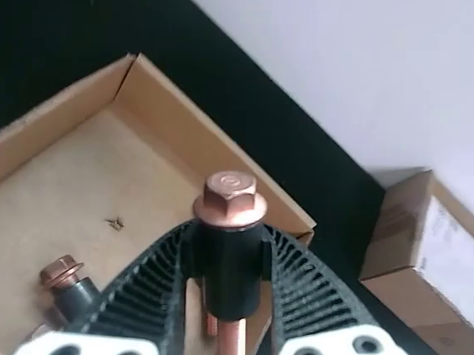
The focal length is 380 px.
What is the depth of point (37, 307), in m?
0.198
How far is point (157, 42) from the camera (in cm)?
34.2
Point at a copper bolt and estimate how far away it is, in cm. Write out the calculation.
Position in the image: (58, 275)
Edge pixels: (55, 260), (68, 286)
Apparent span = √((68 - 55)² + (286 - 260)²) = 29 px
Physical span ≈ 1.6 cm
Distance = focal length × physical span / apparent span = 380 × 1.6 / 29 = 21.0 cm
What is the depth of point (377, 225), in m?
0.384
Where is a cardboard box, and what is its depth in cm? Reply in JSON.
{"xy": [434, 266], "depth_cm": 32.5}
